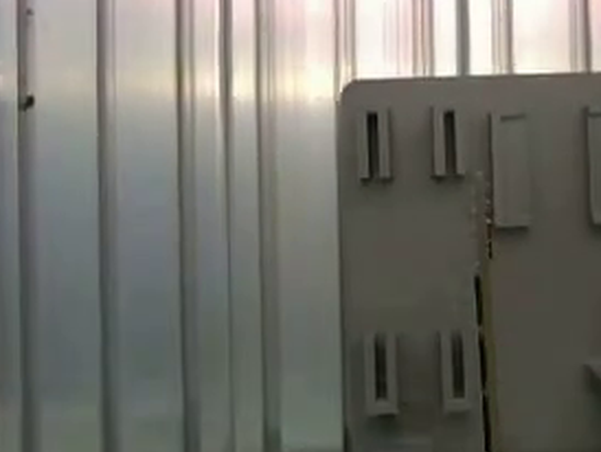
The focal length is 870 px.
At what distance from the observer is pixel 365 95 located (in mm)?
425

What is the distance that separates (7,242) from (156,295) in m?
0.078

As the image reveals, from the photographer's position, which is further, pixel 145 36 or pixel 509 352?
pixel 145 36

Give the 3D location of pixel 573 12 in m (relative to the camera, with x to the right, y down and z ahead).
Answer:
(0.137, -0.108, 0.420)

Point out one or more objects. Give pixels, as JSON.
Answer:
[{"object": "ram", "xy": [490, 347]}]

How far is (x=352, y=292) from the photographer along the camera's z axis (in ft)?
1.410

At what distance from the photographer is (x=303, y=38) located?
1.436 ft

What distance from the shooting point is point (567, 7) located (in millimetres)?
419

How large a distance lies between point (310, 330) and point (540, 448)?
127mm

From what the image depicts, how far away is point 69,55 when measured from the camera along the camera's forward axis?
454 mm

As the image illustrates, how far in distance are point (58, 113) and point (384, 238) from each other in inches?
6.87

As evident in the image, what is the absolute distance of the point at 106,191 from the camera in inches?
17.93

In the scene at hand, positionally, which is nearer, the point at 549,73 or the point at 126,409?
the point at 549,73

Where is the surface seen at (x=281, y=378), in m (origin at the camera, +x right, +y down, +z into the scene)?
(-0.008, 0.075, 0.440)

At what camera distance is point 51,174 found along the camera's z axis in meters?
0.455

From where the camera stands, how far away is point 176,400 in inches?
17.63

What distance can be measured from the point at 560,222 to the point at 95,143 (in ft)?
0.766
